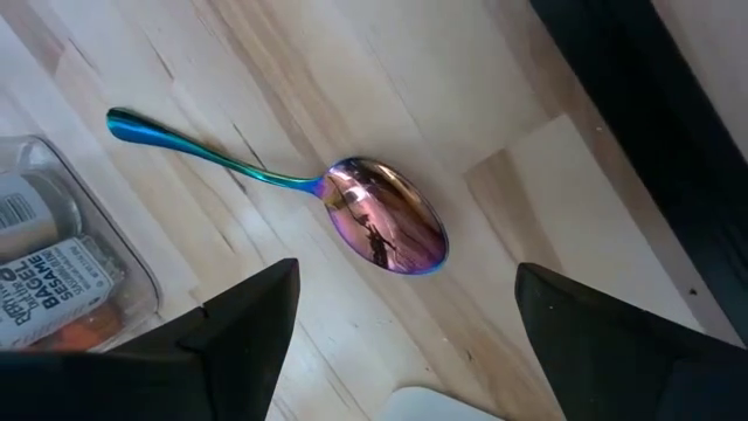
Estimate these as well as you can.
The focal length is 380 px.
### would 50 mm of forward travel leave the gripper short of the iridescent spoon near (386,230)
no

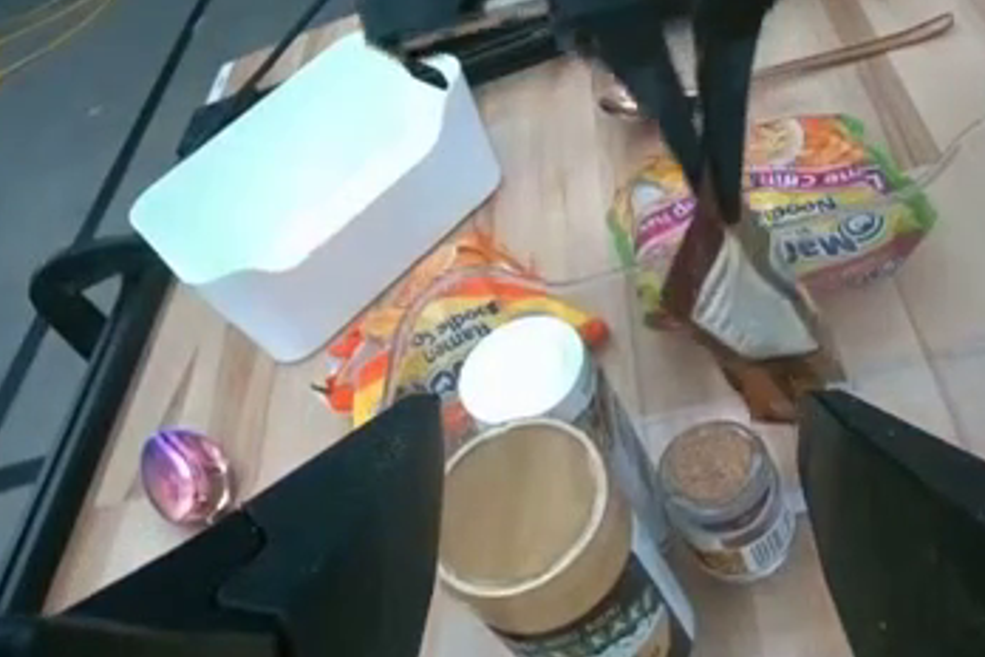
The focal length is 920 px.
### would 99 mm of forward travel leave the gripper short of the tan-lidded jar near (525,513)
yes

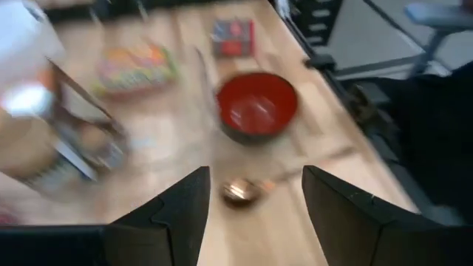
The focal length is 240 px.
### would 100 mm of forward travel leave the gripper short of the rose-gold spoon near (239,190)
yes

